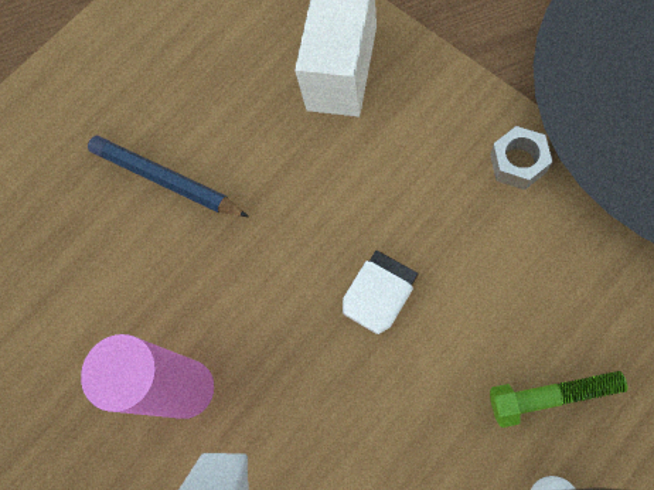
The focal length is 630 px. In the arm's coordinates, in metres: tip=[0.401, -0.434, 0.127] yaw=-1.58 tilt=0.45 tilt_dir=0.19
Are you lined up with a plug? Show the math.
Plug: pixel (378, 292)
Spot straight below the gripper: (427, 457)
Gap right in the image ≈ -0.021 m
Gap up in the image ≈ 0.075 m
Image right, in the arm's axes = (cos(yaw), sin(yaw)) = (cos(-1.58), sin(-1.58)) = (-0.009, -1.000)
Image up, in the arm's axes = (-sin(yaw), cos(yaw)) = (1.000, -0.009)
Move = gap right × image right + gap up × image up = -0.021 × (-0.009, -1.000) + 0.075 × (1.000, -0.009) = (0.075, 0.020) m
Goal = tip + move = (0.401, -0.434) + (0.075, 0.020) = (0.476, -0.414) m
Length of the move = √(0.075² + 0.020²) = 0.078 m
Lined up (within 0.02 m)? 0.078 ≥ 0.02, so no
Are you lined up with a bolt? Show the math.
Bolt: pixel (551, 395)
Spot straight below the gripper: (427, 457)
Gap right in the image ≈ 0.055 m
Gap up in the image ≈ 0.027 m
Image right, in the arm's axes = (cos(yaw), sin(yaw)) = (cos(-1.58), sin(-1.58)) = (-0.009, -1.000)
Image up, in the arm's axes = (-sin(yaw), cos(yaw)) = (1.000, -0.009)
Move = gap right × image right + gap up × image up = 0.055 × (-0.009, -1.000) + 0.027 × (1.000, -0.009) = (0.027, -0.055) m
Goal = tip + move = (0.401, -0.434) + (0.027, -0.055) = (0.428, -0.489) m
Length of the move = √(0.027² + (-0.055)²) = 0.061 m
Lined up (within 0.02 m)? 0.061 ≥ 0.02, so no
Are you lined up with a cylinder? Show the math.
Cylinder: pixel (145, 380)
Spot straight below the gripper: (427, 457)
Gap right in the image ≈ -0.104 m
Gap up in the image ≈ 0.027 m
Image right, in the arm's axes = (cos(yaw), sin(yaw)) = (cos(-1.58), sin(-1.58)) = (-0.009, -1.000)
Image up, in the arm's axes = (-sin(yaw), cos(yaw)) = (1.000, -0.009)
Move = gap right × image right + gap up × image up = -0.104 × (-0.009, -1.000) + 0.027 × (1.000, -0.009) = (0.028, 0.104) m
Goal = tip + move = (0.401, -0.434) + (0.028, 0.104) = (0.429, -0.330) m
Length of the move = √(0.028² + 0.104²) = 0.108 m
Lined up (within 0.02 m)? 0.108 ≥ 0.02, so no
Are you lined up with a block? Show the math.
Block: pixel (337, 50)
Spot straight below the gripper: (427, 457)
Gap right in the image ≈ -0.039 m
Gap up in the image ≈ 0.189 m
Image right, in the arm's axes = (cos(yaw), sin(yaw)) = (cos(-1.58), sin(-1.58)) = (-0.009, -1.000)
Image up, in the arm's axes = (-sin(yaw), cos(yaw)) = (1.000, -0.009)
Move = gap right × image right + gap up × image up = -0.039 × (-0.009, -1.000) + 0.189 × (1.000, -0.009) = (0.189, 0.037) m
Goal = tip + move = (0.401, -0.434) + (0.189, 0.037) = (0.590, -0.397) m
Length of the move = √(0.189² + 0.037²) = 0.193 m
Lined up (within 0.02 m)? 0.193 ≥ 0.02, so no
